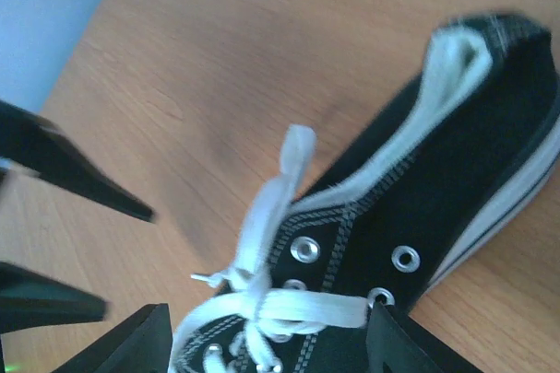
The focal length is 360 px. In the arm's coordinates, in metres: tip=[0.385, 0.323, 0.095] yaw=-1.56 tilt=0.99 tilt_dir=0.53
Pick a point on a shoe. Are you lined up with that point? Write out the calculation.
Shoe: pixel (460, 150)
Where the gripper would land if lowered straight down: (318, 325)
Offset right in the image: about 0.047 m
Offset up in the image: about 0.056 m
Image right, in the arm's axes = (cos(yaw), sin(yaw)) = (cos(-1.56), sin(-1.56)) = (0.011, -1.000)
Image up, in the arm's axes = (-sin(yaw), cos(yaw)) = (1.000, 0.011)
Move = offset right * image right + offset up * image up = 0.047 * (0.011, -1.000) + 0.056 * (1.000, 0.011) = (0.057, -0.046) m
New position = tip + move = (0.385, 0.323) + (0.057, -0.046) = (0.442, 0.277) m
Length of the move = sqrt(0.057^2 + (-0.046)^2) = 0.073 m
Lined up (within 0.02 m)? 0.073 >= 0.02, so no
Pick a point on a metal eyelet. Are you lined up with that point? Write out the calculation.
Metal eyelet: pixel (304, 249)
Where the gripper would land if lowered straight down: (318, 325)
Offset right in the image: about -0.010 m
Offset up in the image: about 0.027 m
Image right, in the arm's axes = (cos(yaw), sin(yaw)) = (cos(-1.56), sin(-1.56)) = (0.011, -1.000)
Image up, in the arm's axes = (-sin(yaw), cos(yaw)) = (1.000, 0.011)
Move = offset right * image right + offset up * image up = -0.010 * (0.011, -1.000) + 0.027 * (1.000, 0.011) = (0.027, 0.010) m
New position = tip + move = (0.385, 0.323) + (0.027, 0.010) = (0.412, 0.333) m
Length of the move = sqrt(0.027^2 + 0.010^2) = 0.029 m
Lined up (within 0.02 m)? 0.029 >= 0.02, so no
